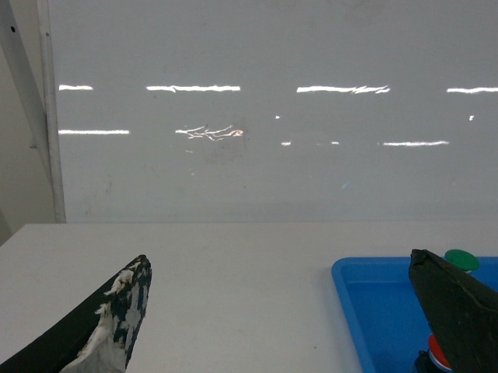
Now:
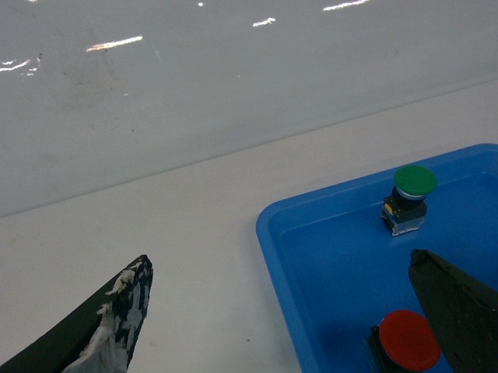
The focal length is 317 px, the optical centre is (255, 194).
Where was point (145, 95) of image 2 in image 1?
[261, 165]
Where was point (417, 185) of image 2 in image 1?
[463, 262]
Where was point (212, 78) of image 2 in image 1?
[310, 164]
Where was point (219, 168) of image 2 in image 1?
[300, 229]
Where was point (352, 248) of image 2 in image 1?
[404, 306]
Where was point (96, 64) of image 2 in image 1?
[238, 138]
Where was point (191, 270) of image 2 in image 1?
[273, 291]
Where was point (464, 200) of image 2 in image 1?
out of view
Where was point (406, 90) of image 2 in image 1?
[459, 208]
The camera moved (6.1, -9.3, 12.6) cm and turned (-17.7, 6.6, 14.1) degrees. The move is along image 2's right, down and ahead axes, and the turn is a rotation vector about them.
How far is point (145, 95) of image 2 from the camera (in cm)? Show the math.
Match in image 1: (261, 165)
Lens distortion: small
Corrected for the turn = (261, 165) rotated by (17.7, -6.6, -14.1) degrees = (203, 64)
Shift in x = 203 − 145 = 58 px
Pixels from centre = 203 − 255 = -52 px
Depth = (focal length × move right − pixels from centre × move ahead) / shift = (317 × 6.1 − (-52) × 12.6) / 58 = (1933.7 − (-655.2)) / 58 = 2588.9 / 58 = 44.6 cm
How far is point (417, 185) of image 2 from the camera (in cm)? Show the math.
Match in image 1: (463, 262)
Lens distortion: small
Corrected for the turn = (463, 262) rotated by (17.7, -6.6, -14.1) degrees = (413, 117)
Shift in y = 117 − 185 = -68 px
Pixels from centre = 117 − 194 = -77 px
Depth = (focal length × move down − pixels from centre × move ahead) / shift = (317 × (-9.3) − (-77) × 12.6) / (-68) = (-2948.1 − (-970.2)) / (-68) = -1977.9 / (-68) = 29.1 cm
